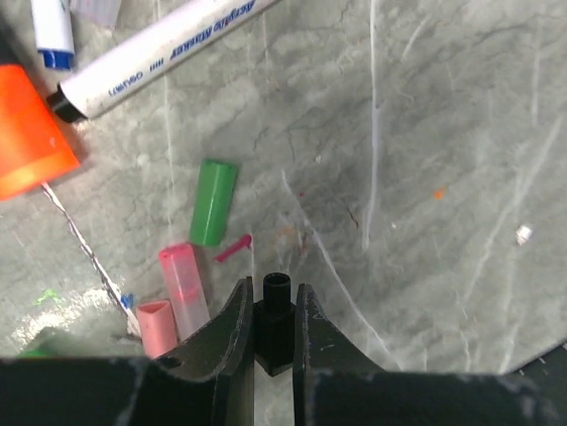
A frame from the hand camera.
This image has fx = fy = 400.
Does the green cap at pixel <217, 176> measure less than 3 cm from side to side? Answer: Yes
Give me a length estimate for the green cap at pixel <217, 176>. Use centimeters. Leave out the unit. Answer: 3.1
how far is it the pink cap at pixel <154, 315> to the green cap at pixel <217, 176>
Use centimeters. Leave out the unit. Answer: 5.6
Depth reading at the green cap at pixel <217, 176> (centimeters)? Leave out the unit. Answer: 13.7
